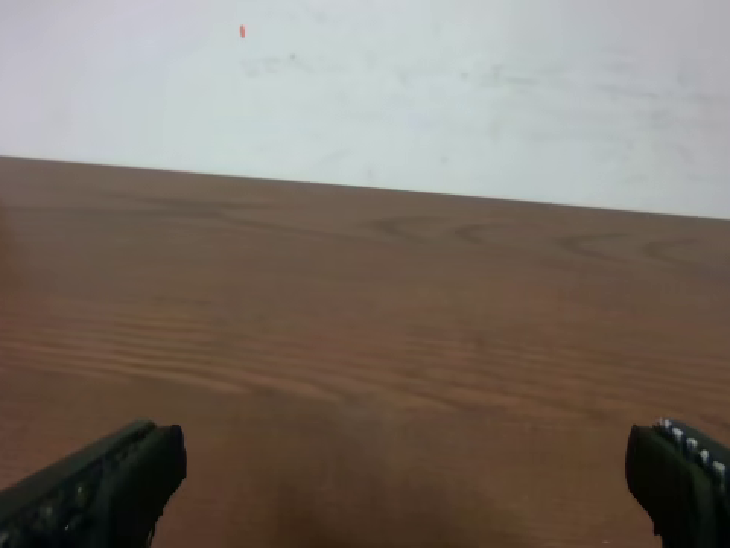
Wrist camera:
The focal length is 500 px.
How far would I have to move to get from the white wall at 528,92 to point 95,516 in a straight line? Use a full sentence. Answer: As the crow flies, the white wall at 528,92 to point 95,516 is 57 centimeters.
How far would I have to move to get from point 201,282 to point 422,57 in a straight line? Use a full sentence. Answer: As the crow flies, point 201,282 to point 422,57 is 33 centimeters.
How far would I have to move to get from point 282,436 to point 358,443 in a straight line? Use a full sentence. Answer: As the crow flies, point 282,436 to point 358,443 is 5 centimeters.
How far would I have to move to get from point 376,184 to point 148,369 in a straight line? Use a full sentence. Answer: As the crow flies, point 376,184 to point 148,369 is 36 centimeters.
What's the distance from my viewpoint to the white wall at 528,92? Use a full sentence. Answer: The white wall at 528,92 has a depth from the camera of 54 centimeters.
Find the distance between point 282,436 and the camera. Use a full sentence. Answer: The camera is separated from point 282,436 by 30 centimeters.
